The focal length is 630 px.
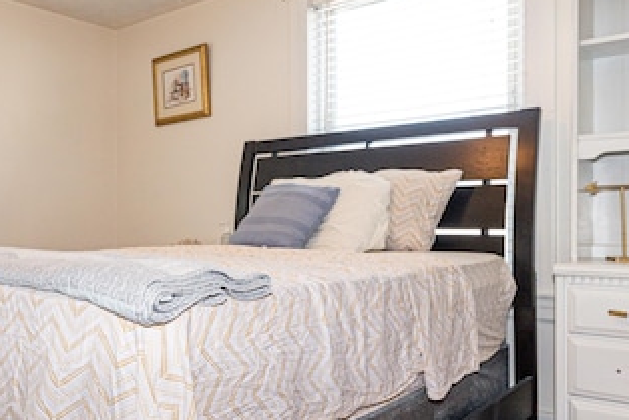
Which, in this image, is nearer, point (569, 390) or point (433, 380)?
point (433, 380)

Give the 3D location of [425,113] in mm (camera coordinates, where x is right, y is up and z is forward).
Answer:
(547, 492, 3411)

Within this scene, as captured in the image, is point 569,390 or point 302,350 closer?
point 302,350

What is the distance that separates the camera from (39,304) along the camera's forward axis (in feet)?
4.10

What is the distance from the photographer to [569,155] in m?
2.93

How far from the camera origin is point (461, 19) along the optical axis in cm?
334

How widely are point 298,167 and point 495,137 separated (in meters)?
1.05

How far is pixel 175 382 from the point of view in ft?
3.50

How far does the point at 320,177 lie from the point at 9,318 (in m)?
2.22

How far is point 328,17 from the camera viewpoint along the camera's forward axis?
3.76m

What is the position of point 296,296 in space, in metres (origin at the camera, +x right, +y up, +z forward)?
(-0.05, -0.20, 1.46)

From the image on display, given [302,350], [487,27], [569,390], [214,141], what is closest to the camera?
[302,350]

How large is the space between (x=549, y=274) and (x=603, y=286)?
2.16ft

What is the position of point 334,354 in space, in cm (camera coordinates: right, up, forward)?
(4, -36, 155)

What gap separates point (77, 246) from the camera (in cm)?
440

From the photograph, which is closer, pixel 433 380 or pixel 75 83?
pixel 433 380

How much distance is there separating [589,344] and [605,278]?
0.24 m

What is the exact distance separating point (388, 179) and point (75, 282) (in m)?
1.98

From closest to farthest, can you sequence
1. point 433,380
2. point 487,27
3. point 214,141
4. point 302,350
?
point 302,350, point 433,380, point 487,27, point 214,141

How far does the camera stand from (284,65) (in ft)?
12.7

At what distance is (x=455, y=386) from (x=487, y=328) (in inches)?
14.1

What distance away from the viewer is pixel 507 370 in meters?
2.76

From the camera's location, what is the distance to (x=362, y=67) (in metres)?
3.64
